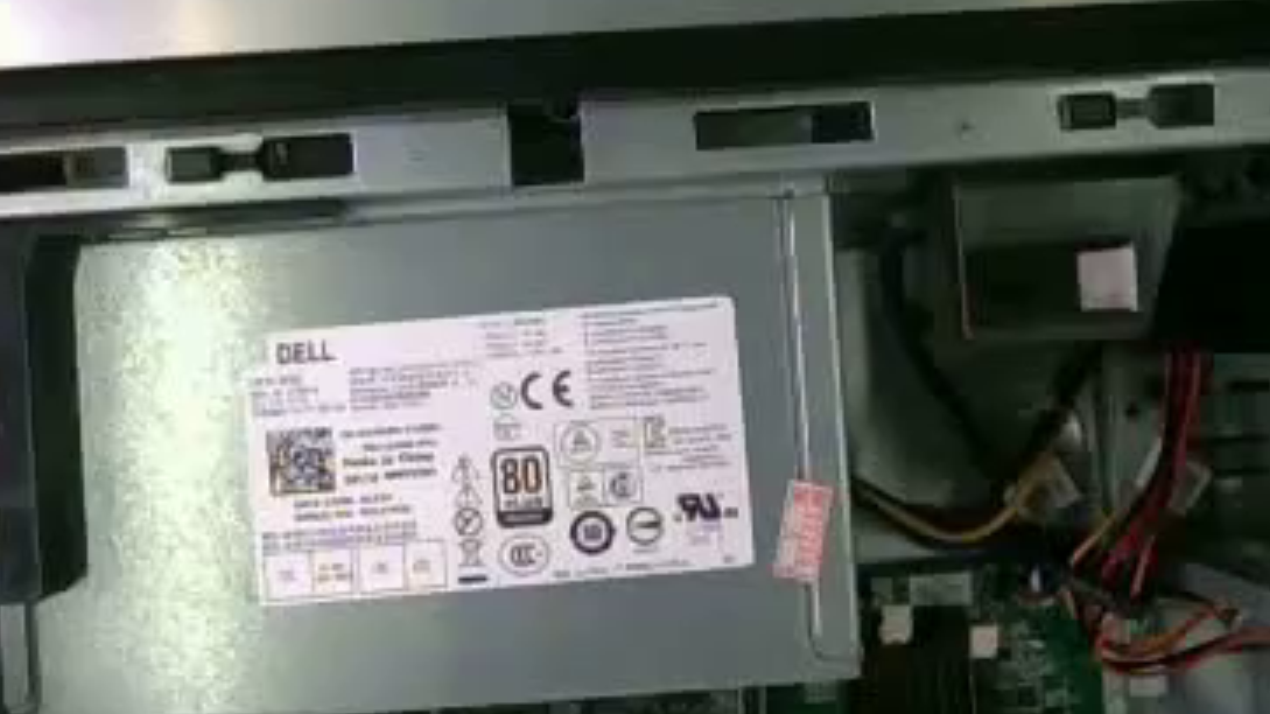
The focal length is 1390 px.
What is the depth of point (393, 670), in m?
0.21
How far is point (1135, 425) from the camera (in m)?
0.35
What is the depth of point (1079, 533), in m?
0.34
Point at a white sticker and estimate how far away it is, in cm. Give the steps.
Position in the image: (505, 449)
Edge pixels: (251, 470), (743, 431)
Size in the image = √((743 − 251)² + (470 − 431)²) = 494 px
True size ≈ 7.6 cm
Depth = focal length × true size / size in the image = 1390 × 7.6 / 494 = 21.4 cm
